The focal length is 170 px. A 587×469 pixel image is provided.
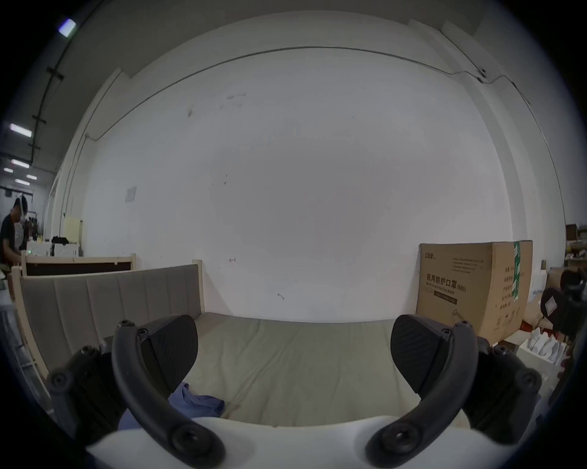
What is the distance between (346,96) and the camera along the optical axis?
1108 millimetres

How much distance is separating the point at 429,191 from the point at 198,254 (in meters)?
1.76

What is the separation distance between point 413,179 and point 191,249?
1.71m

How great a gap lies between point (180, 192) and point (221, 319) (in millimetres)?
1047

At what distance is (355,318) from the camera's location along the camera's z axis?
100.5 centimetres

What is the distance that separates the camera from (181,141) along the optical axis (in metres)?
1.27

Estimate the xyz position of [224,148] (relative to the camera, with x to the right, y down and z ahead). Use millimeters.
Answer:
(-547, -684, 1195)

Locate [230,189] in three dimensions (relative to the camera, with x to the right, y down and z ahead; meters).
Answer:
(-0.455, -0.326, 1.162)

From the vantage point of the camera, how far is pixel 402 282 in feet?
3.24

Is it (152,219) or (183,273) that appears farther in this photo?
(152,219)

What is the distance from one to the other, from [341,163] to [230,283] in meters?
1.11

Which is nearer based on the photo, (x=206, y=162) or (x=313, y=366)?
(x=313, y=366)

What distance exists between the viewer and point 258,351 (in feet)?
2.21

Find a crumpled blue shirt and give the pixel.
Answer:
(197, 403)

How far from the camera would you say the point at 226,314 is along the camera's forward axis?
1.10 meters

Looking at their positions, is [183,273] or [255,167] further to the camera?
[255,167]

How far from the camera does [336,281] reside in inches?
40.95

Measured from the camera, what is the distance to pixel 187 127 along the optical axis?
4.181ft
